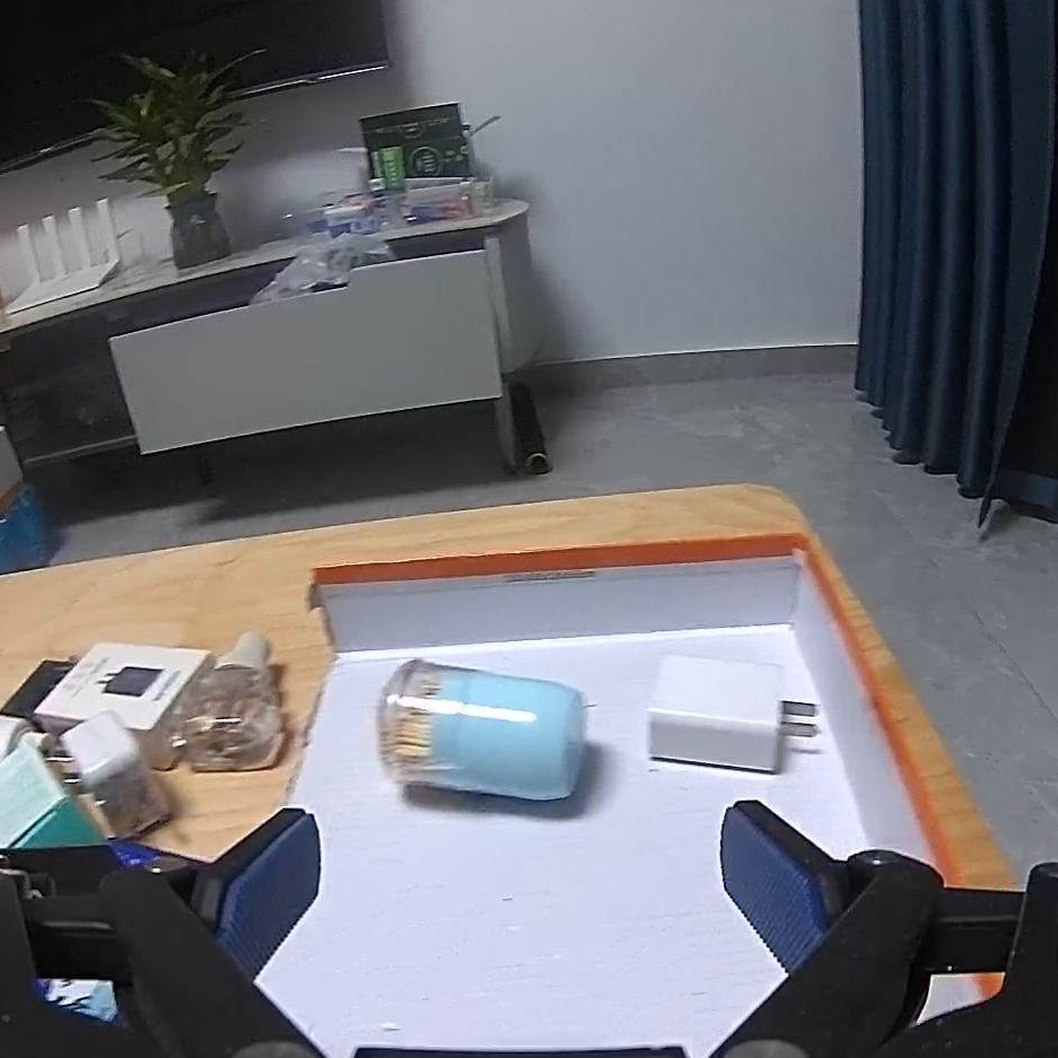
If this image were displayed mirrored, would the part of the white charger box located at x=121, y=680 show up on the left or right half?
right
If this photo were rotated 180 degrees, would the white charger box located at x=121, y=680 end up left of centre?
no
